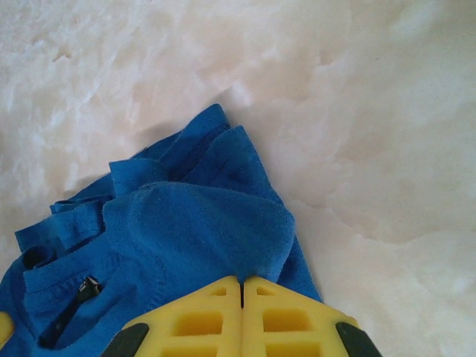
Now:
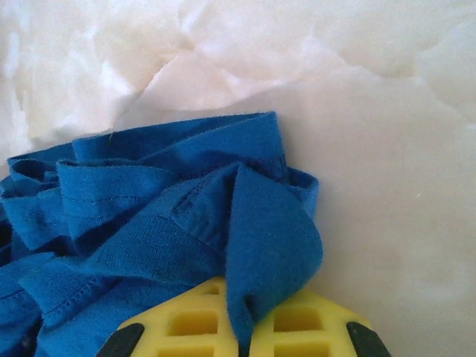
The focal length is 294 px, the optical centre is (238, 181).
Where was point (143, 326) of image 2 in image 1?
on the gripper
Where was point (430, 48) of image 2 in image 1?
[330, 193]
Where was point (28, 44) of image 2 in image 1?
[85, 172]
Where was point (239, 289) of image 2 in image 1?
on the gripper
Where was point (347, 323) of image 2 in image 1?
on the gripper
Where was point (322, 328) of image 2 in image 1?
on the gripper
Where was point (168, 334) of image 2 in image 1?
on the gripper
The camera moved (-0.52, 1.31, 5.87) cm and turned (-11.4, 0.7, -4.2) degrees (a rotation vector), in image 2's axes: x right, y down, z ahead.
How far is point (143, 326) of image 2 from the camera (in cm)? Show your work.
In image 1: it moves with the camera, so can't triangulate
Estimated depth ≈ 6.2 cm
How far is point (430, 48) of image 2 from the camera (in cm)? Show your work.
In image 1: (330, 193)
Lens distortion: small
With the camera's turn undone = (330, 193) rotated by (11.4, -0.7, 4.2) degrees = (328, 141)
Parallax in x = 328 - 430 = -102 px
Pixels from centre = 328 - 238 = 90 px
Depth = (focal length * move right - pixels from centre * move ahead) / parallax = (294 * (-0.52) - 90 * 5.87) / (-102) = (-152.88 - 528.3) / (-102) = -681.18 / (-102) = 6.7 cm
